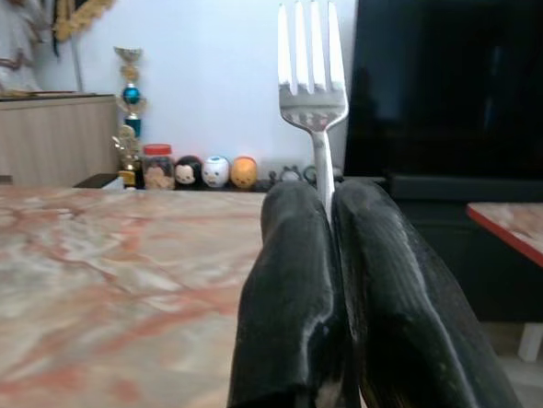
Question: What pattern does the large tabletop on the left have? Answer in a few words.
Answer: Marbled, cream and reddish-pink

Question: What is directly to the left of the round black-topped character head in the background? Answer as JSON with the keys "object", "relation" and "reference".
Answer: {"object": "clear jar with a red lid", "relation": "next to, on the left of", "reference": "round black-topped character head"}

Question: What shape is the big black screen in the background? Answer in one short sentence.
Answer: The big black screen is rectangular.

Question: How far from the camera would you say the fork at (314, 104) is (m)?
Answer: Around 0.121 metres

